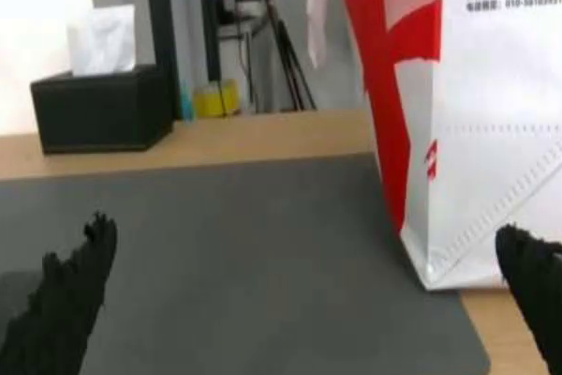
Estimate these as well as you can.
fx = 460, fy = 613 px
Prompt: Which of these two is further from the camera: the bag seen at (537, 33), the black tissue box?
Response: the black tissue box

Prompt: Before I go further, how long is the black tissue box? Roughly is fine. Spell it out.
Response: twenty-three centimetres

